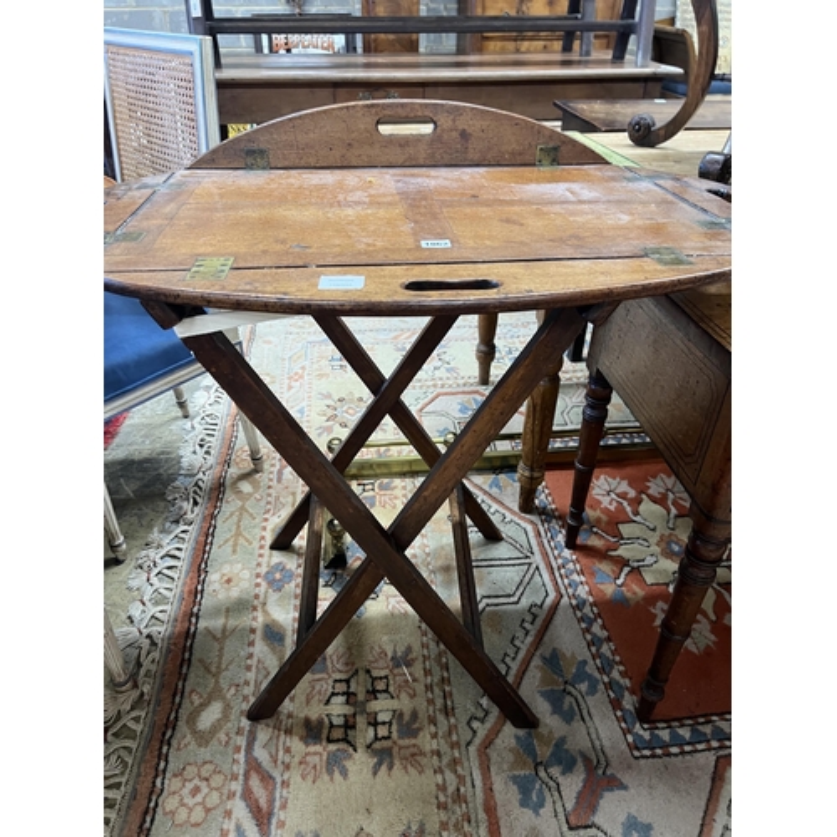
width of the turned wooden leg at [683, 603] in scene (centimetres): 4
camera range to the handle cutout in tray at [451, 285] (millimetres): 1178
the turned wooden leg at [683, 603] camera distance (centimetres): 151
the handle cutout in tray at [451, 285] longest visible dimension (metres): 0.11
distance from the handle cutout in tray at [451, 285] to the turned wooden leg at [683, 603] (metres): 0.66
